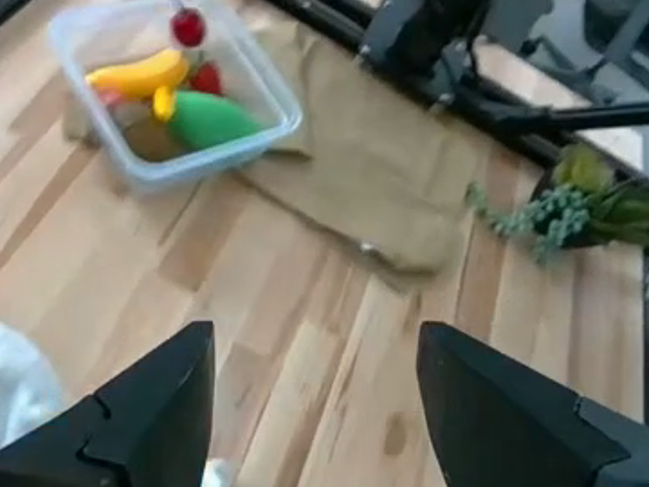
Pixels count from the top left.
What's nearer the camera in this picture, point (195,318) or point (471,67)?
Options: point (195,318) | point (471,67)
point (195,318)
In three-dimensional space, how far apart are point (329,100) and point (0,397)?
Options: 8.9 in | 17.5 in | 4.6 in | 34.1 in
17.5 in
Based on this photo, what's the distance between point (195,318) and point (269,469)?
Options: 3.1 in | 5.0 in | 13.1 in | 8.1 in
5.0 in
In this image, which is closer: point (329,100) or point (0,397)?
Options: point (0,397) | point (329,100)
point (0,397)
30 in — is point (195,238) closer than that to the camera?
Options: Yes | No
Yes
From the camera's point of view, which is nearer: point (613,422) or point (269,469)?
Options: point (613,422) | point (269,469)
point (613,422)
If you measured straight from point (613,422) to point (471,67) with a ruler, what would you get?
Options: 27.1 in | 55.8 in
27.1 in
